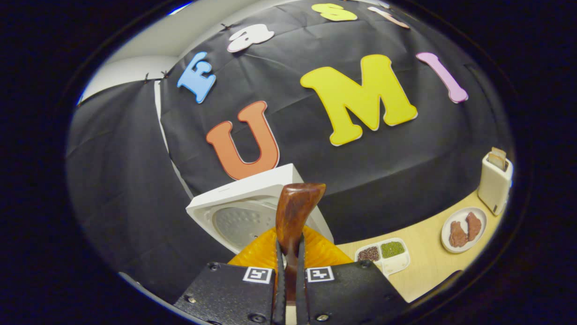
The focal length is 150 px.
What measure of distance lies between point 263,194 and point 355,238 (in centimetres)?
56.0

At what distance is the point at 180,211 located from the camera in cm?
55.0

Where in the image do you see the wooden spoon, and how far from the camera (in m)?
(294, 215), 0.092 m

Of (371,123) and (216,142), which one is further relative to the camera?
(216,142)

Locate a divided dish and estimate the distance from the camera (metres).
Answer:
(383, 255), 0.284 metres

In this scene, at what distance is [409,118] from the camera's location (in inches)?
14.00

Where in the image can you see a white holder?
(495, 185)

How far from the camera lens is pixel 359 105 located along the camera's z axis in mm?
398

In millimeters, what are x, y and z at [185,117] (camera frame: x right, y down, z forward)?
(-484, -246, 563)

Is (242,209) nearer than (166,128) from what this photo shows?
Yes

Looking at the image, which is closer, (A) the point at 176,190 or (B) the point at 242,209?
(B) the point at 242,209

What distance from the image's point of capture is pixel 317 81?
0.408m

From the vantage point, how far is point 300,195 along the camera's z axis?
89mm

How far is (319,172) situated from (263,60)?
0.503 metres

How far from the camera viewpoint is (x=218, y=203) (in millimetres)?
147

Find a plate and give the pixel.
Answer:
[464, 229]

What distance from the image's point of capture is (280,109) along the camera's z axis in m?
0.467

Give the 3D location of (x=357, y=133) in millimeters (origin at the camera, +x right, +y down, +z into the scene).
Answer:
(212, -102, 424)

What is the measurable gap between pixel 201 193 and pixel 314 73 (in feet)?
2.322

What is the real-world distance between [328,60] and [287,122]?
287mm

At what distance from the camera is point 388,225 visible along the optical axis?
0.445 meters
